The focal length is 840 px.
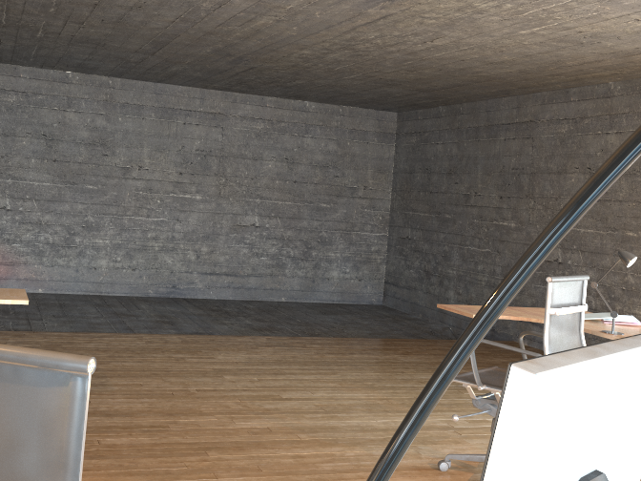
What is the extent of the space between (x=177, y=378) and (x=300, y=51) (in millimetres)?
2982

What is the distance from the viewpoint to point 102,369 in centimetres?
576

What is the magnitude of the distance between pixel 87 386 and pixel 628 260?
339cm

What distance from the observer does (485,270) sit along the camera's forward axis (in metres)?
9.20

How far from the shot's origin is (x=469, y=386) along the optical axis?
159 inches

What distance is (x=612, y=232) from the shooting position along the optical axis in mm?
7398

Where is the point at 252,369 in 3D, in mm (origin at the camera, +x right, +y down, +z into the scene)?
(-496, 929, 6188)

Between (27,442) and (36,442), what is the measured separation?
0.02 metres

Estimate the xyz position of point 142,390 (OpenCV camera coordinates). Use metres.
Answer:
(-1.10, 0.93, 5.29)

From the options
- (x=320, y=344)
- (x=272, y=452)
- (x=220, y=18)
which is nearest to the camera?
(x=272, y=452)

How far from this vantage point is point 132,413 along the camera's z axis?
4.75 m

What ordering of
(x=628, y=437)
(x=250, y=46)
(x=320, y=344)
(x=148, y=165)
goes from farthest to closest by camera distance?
(x=148, y=165)
(x=320, y=344)
(x=250, y=46)
(x=628, y=437)

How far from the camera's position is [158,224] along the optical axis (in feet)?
33.5

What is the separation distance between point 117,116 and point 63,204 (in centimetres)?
122

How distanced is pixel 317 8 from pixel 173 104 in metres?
5.09

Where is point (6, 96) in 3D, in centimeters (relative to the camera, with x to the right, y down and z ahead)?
(-360, -164, 945)

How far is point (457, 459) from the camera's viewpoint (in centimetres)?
422

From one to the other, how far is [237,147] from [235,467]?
22.7ft

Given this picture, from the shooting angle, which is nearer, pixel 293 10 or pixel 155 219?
pixel 293 10

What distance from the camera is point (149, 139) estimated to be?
10.1 m

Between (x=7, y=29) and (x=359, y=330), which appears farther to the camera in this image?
(x=359, y=330)

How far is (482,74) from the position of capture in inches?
300

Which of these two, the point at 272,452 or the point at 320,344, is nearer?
the point at 272,452
